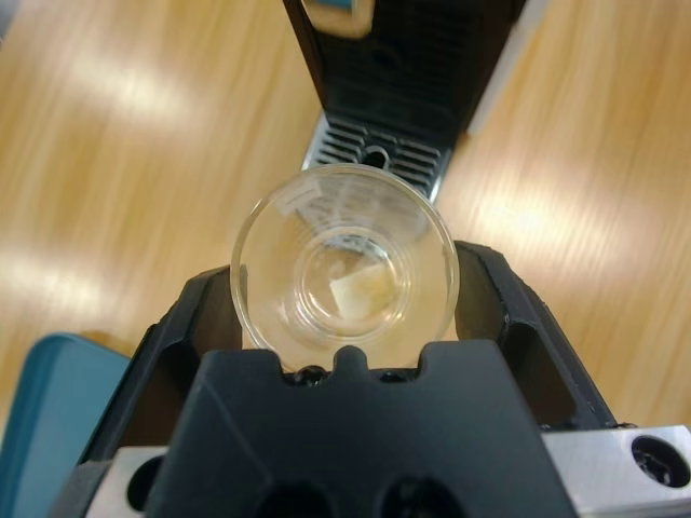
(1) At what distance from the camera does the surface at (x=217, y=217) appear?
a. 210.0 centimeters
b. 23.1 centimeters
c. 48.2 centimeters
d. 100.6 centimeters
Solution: b. 23.1 centimeters
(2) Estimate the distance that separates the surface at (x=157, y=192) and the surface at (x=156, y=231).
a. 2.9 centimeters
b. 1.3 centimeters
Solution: a. 2.9 centimeters
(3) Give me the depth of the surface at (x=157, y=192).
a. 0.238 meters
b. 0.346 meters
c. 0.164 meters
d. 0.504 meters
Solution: a. 0.238 meters
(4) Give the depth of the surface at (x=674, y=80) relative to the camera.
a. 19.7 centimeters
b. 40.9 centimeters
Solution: a. 19.7 centimeters
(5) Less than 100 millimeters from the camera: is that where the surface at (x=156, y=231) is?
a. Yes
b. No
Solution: b. No
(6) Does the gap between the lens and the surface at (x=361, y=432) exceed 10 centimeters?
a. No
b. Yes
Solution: a. No
